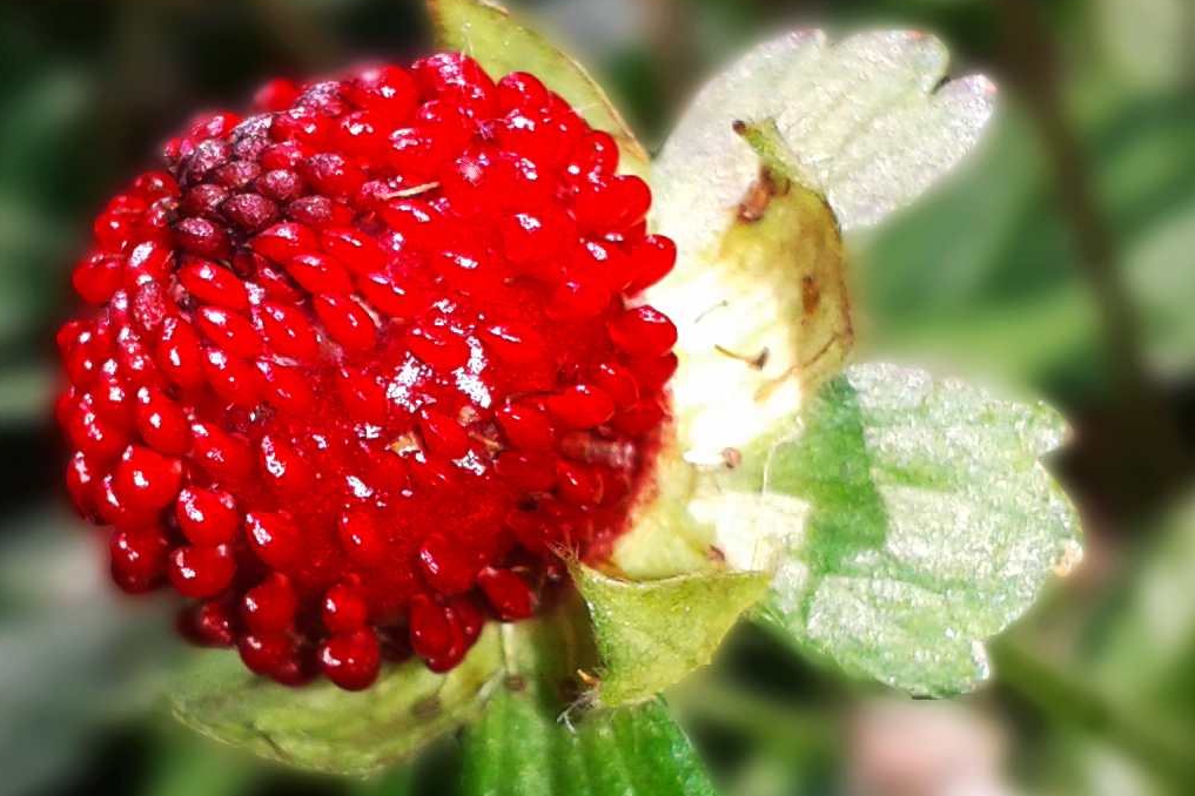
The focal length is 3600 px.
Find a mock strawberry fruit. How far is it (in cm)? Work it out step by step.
Pixel: (367, 368)
Edges: (145, 591), (595, 132)
Span in the image = √((595 - 145)² + (591 - 132)²) = 643 px
Physical span ≈ 1.2 cm
Distance = focal length × physical span / span in the image = 3600 × 1.2 / 643 = 6.7 cm
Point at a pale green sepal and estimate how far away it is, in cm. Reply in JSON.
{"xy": [756, 312], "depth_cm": 7.1}
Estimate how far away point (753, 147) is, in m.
0.070
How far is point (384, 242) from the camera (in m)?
0.070
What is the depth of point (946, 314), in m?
0.112
